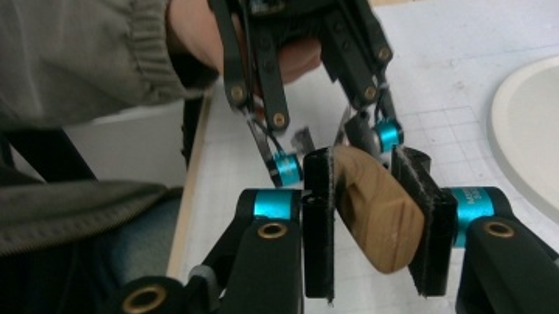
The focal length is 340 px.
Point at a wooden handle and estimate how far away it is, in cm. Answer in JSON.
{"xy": [381, 213], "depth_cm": 7.7}
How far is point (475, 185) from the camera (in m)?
0.244
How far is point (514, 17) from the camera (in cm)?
38.2
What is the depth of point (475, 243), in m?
0.066
